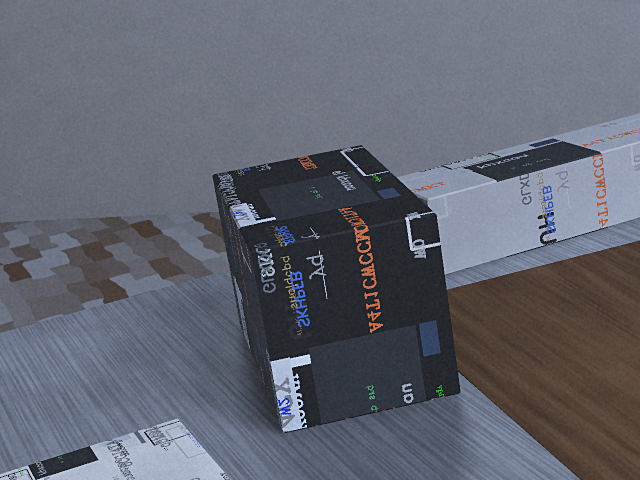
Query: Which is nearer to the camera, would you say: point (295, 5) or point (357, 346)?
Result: Point (357, 346).
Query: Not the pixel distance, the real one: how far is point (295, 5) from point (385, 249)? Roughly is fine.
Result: 2755 mm.
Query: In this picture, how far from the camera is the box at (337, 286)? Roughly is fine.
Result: 477 mm.
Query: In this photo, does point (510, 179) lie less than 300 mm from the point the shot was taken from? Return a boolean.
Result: False
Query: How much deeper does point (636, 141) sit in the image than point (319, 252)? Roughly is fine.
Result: 177 mm.
